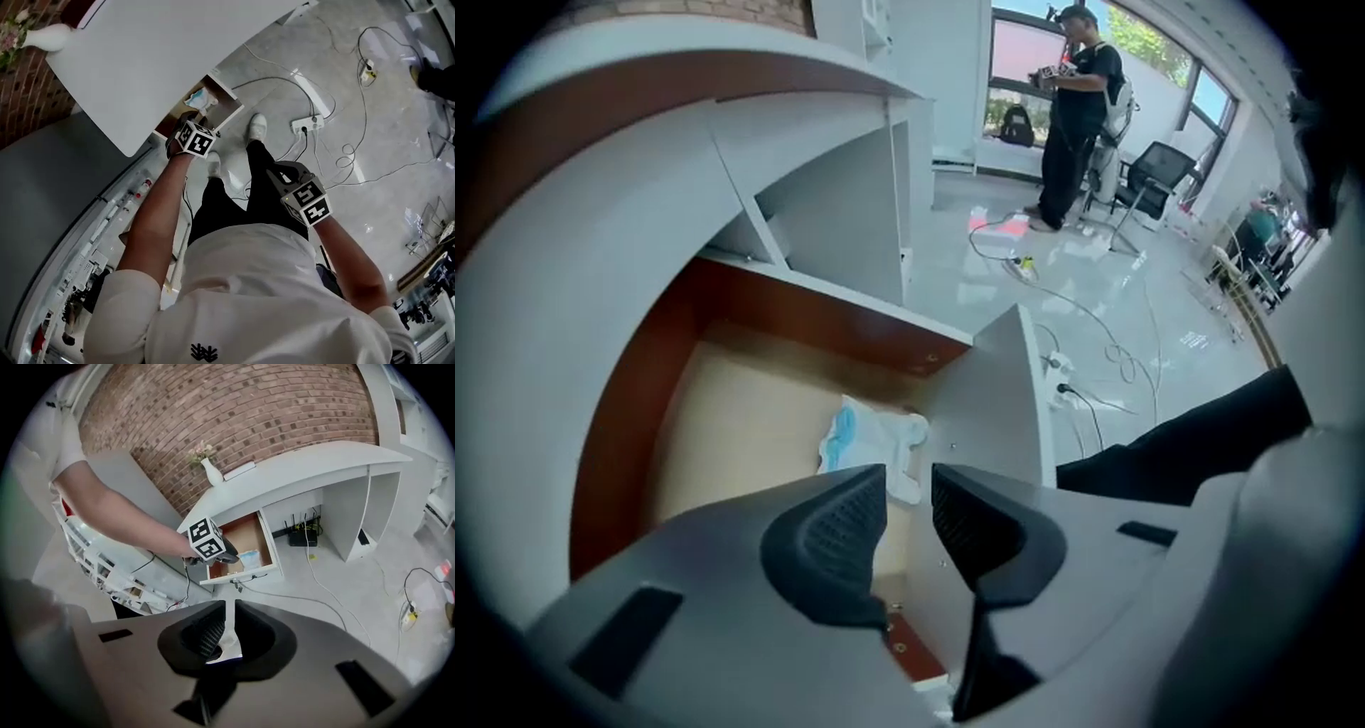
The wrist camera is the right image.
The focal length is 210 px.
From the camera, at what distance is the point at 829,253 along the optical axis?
2.400ft

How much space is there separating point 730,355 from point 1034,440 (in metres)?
0.31

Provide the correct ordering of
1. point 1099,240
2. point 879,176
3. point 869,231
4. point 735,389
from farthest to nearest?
1. point 1099,240
2. point 869,231
3. point 879,176
4. point 735,389

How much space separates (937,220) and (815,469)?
1.64 m

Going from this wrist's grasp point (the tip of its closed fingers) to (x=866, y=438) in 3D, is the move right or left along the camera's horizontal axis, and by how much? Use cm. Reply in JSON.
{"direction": "left", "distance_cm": 5.7}

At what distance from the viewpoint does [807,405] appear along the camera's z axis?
0.759ft

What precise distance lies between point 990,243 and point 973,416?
1374 mm

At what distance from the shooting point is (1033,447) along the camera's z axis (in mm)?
118

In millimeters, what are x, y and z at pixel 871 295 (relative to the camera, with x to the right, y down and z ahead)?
(-180, -303, 913)

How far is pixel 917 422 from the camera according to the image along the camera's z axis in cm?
25.1

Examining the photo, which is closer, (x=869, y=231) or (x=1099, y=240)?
(x=869, y=231)

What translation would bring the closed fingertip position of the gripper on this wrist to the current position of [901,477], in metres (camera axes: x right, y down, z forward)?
(-0.021, 0.076, 0.118)

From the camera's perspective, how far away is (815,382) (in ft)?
0.81

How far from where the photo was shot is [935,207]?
1458 mm

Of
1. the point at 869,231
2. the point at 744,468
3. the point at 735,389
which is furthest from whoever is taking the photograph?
the point at 869,231

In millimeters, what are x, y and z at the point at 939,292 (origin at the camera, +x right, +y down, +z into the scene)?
(133, -349, 1013)

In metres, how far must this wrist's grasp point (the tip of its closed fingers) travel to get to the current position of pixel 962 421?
0.09

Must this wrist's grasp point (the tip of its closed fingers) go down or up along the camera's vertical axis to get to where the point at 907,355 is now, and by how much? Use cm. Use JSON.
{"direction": "up", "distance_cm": 6.4}

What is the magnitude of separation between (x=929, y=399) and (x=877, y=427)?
0.07 meters

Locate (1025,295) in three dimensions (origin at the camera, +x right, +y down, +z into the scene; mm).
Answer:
(574, -340, 984)

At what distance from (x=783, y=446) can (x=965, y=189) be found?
2.39 meters

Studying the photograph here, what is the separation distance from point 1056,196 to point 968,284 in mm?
1012

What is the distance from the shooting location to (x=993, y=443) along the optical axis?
14.9 cm

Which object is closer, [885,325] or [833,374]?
[885,325]

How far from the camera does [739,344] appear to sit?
0.22m

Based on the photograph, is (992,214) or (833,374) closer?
(833,374)

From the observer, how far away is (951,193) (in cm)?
160.6
